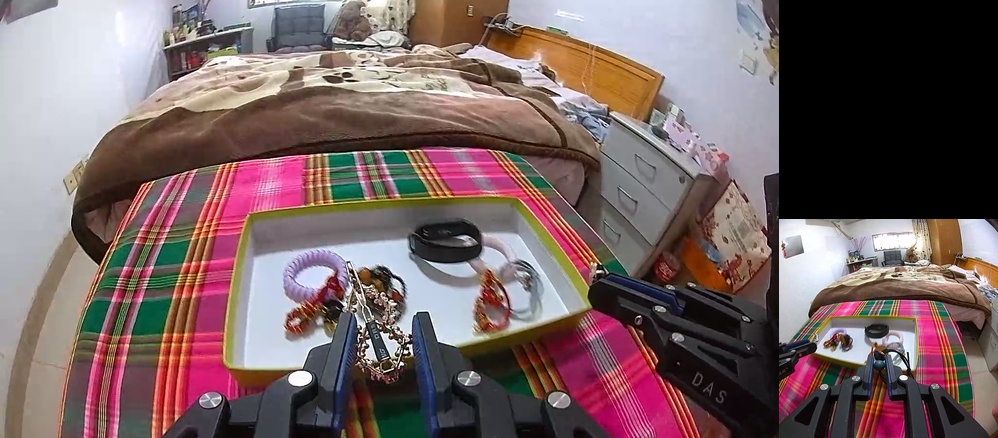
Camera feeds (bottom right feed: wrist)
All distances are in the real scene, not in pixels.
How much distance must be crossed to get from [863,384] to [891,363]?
3.8 cm

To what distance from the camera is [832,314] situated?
0.400 metres

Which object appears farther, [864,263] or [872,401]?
[864,263]

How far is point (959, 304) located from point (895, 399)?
30.87 inches

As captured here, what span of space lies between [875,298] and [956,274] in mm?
1086

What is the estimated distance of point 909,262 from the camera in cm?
219.8

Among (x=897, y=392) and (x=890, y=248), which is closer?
(x=897, y=392)

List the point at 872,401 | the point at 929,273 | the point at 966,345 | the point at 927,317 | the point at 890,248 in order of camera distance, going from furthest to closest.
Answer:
the point at 890,248 → the point at 929,273 → the point at 966,345 → the point at 927,317 → the point at 872,401

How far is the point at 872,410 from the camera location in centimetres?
13.5

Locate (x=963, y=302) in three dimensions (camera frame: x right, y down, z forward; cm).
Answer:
(56.4, -19.7, 60.1)

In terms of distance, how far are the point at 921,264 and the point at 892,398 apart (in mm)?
2707

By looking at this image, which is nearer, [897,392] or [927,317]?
[897,392]

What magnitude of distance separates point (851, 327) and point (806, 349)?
19.5 cm

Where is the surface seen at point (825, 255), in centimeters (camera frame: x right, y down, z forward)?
(-122.1, -150.9, 140.1)

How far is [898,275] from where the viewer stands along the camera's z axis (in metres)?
0.982

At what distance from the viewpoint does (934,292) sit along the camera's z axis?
25.82 inches

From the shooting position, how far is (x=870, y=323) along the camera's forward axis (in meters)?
0.303

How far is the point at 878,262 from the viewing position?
8.183ft

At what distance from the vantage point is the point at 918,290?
68.1cm

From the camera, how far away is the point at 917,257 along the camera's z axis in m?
2.176

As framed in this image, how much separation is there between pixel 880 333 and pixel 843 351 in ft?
0.342

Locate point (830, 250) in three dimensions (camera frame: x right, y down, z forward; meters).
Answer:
(-1.197, -1.747, 1.507)

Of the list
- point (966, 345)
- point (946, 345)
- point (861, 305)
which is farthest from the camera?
point (966, 345)
